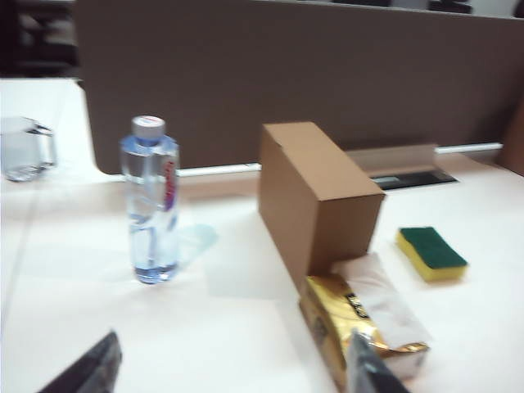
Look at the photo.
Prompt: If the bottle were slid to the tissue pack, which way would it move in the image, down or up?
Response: down

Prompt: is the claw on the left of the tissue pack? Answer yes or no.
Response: yes

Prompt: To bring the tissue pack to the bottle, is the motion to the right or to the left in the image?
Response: left

